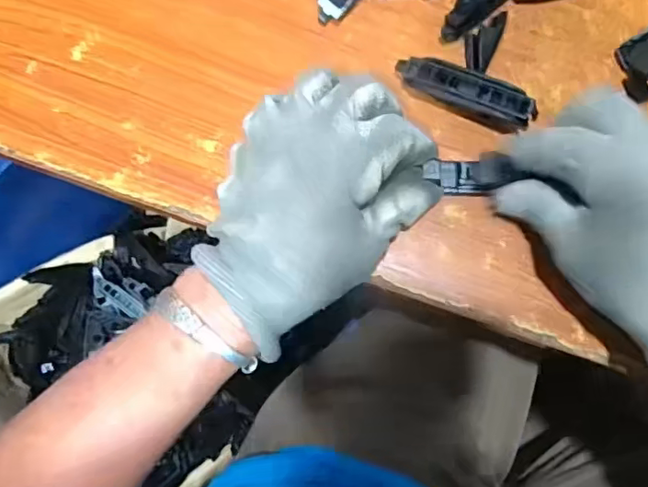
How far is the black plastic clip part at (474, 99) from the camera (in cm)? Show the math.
Endpoints: (397, 63), (535, 118)
True size ~ 8.5 cm
Size in pixels = sqrt((535 - 397)**2 + (118 - 63)**2) = 149 px
Focal length ~ 570 px
Distance from the camera = focal length * true size / size in pixels = 570 * 8.5 / 149 = 32.5 cm
